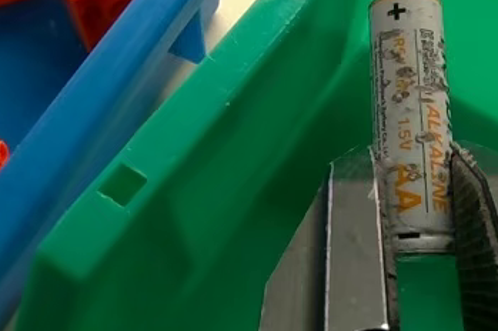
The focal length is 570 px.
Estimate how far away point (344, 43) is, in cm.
21.1
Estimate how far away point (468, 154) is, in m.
0.10
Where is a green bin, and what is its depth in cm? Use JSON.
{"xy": [213, 261], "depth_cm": 18.0}
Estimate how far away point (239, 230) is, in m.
0.19
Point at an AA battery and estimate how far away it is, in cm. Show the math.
Location: (413, 116)
Opposite edges: (373, 122), (448, 120)
Span in the image = √((448 - 373)² + (122 - 120)²) = 75 px
Real span ≈ 1.4 cm
Distance from the camera = focal length × real span / span in the image = 570 × 1.4 / 75 = 10.6 cm
